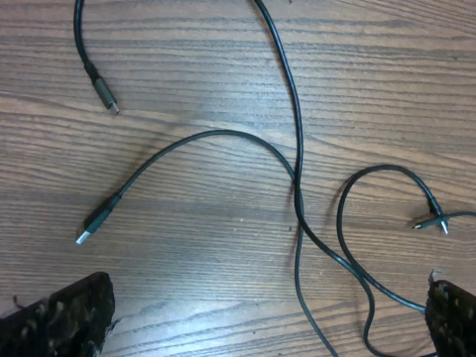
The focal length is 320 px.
Aligning the TCP with the small plug seen at 98,216 requires a shift to the left.
The forward distance from the fingertips along the gripper's pointing direction to the small plug seen at 98,216 is 0.146 m.
